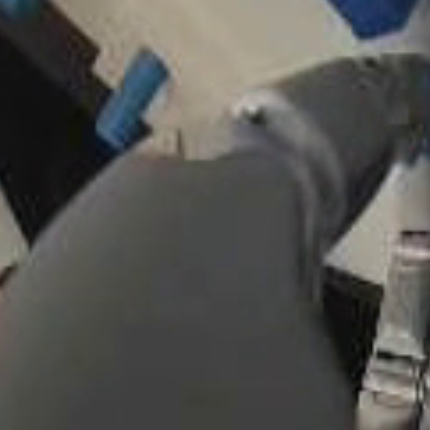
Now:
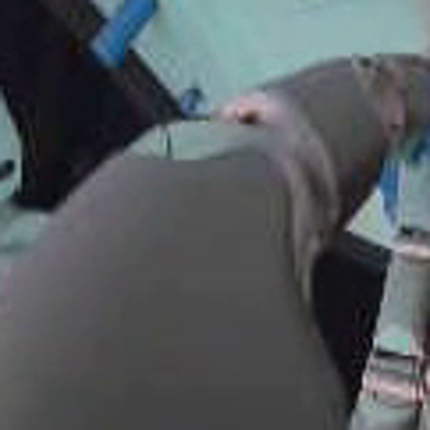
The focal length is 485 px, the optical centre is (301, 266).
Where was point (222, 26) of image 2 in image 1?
[243, 90]
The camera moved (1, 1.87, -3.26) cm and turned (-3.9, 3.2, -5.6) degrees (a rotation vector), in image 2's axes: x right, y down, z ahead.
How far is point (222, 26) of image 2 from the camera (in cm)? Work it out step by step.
Match in image 1: (243, 90)
Lens distortion: too large to triangulate
Depth: about 21.4 cm
